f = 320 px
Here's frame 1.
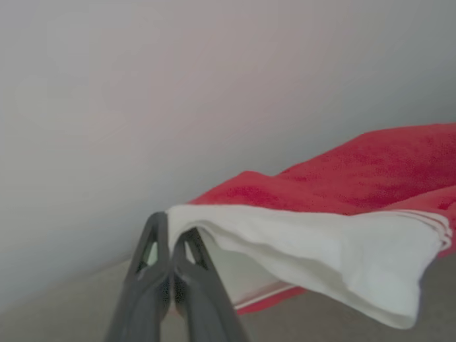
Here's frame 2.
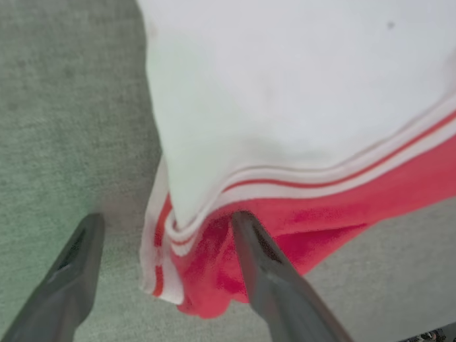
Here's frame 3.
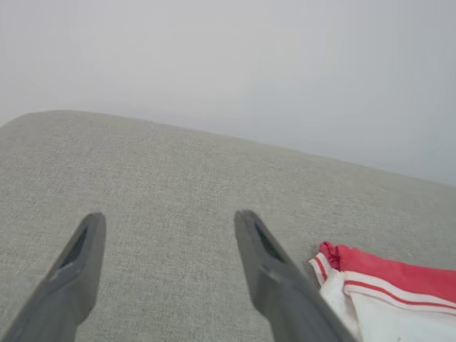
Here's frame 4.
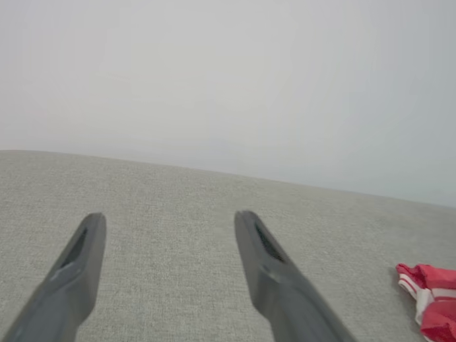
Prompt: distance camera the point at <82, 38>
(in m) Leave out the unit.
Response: 0.494

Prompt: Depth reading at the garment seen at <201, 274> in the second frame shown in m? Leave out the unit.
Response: 0.108

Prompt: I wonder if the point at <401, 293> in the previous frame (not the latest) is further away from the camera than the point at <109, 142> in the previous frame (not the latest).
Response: No

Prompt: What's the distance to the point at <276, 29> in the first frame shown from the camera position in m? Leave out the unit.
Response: 0.344

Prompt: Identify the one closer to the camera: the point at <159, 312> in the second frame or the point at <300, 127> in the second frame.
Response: point at <300, 127> in the second frame

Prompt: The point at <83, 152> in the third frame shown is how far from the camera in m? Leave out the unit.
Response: 0.351

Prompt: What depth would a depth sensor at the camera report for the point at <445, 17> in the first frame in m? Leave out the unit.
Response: 0.429

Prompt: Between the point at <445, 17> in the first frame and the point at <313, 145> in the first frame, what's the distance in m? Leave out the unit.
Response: 0.216

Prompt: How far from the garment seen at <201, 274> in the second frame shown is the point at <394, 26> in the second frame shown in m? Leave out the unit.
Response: 0.097

